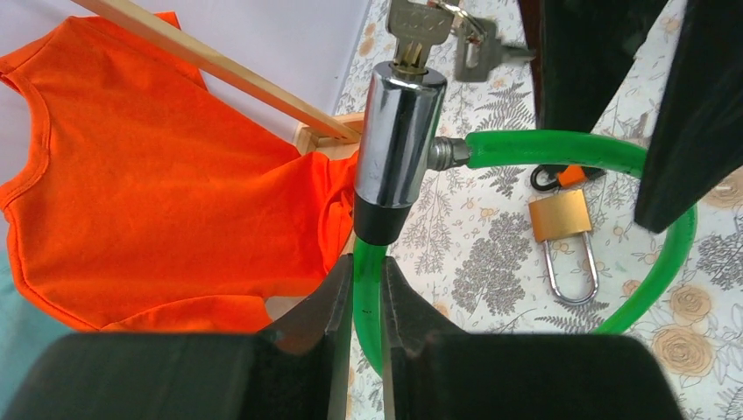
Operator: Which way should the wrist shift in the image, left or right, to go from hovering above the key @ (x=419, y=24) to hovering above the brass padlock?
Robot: Right
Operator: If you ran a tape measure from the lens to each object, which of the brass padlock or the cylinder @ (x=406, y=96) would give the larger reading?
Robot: The brass padlock
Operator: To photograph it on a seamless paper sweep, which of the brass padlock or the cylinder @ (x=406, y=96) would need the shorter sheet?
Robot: The cylinder
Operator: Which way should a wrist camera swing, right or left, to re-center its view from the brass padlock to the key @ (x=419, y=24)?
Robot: Left
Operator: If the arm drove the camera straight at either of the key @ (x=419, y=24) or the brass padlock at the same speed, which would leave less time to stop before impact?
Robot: The key
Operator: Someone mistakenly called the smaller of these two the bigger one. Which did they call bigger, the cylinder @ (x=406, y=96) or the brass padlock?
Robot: The cylinder
